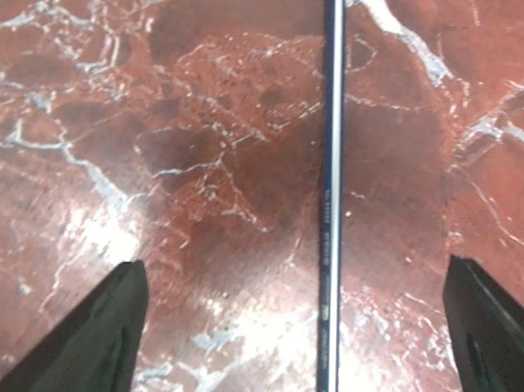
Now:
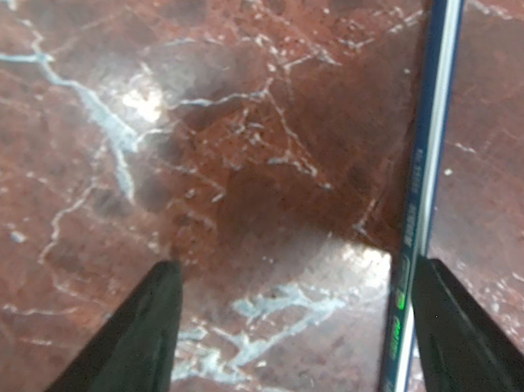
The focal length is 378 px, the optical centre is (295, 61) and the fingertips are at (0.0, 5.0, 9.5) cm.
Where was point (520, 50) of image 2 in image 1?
[383, 125]
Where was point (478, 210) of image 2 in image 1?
[373, 242]
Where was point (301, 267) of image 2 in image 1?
[248, 299]
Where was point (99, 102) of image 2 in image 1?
[102, 175]
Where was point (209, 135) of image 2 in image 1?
[179, 195]
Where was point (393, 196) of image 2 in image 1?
[311, 235]
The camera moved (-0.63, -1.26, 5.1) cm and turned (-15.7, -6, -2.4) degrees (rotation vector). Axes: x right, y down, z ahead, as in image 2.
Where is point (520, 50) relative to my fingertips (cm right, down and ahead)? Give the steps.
Match in image 1: (383, 125)
Lens distortion: small
With the camera's turn undone = (383, 125) rotated by (15.7, 6, 2.4) degrees = (424, 26)
Parallax in x = 424 − 520 = -96 px
Pixels from centre = 424 − 295 = 129 px
Depth = (focal length × move right − pixels from centre × move ahead) ÷ parallax = (378 × (-0.63) − 129 × 5.1) ÷ (-96) = (-238.14 − 657.9) ÷ (-96) = -896.04 ÷ (-96) = 9.3 cm
Right of the camera = (x − centre x) × depth ÷ focal length = (520 − 295) × 9.3 ÷ 378 = 5.5 cm
Down from the camera = (y − centre y) × depth ÷ focal length = (50 − 61) × 9.3 ÷ 378 = -0.3 cm
Offset = (right, down, depth) − fingertips = (5.5, -0.3, 9.3) − (0.0, 5.0, 9.5) = (5.5, -5.3, -0.2) cm
Would the fingertips close on that exact spot? no
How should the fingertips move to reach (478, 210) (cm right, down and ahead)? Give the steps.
Match in image 1: (373, 242)
Lens distortion: small
With the camera's turn undone = (373, 242) rotated by (15.7, 6, 2.4) degrees = (402, 133)
Parallax in y = 133 − 210 = -77 px
Pixels from centre = 133 − 61 = 72 px
Depth = (focal length × move down − pixels from centre × move ahead) ÷ parallax = (378 × (-1.26) − 72 × 5.1) ÷ (-77) = (-476.28 − 367.2) ÷ (-77) = -843.48 ÷ (-77) = 11.0 cm
Right of the camera ≈ 5.3 cm
Down from the camera ≈ 4.0 cm
Offset = (right, down, depth) − fingertips = (5.3, 4.0, 11.0) − (0.0, 5.0, 9.5) = (5.3, -1.0, 1.5) cm
Would the fingertips close on that exact spot? no
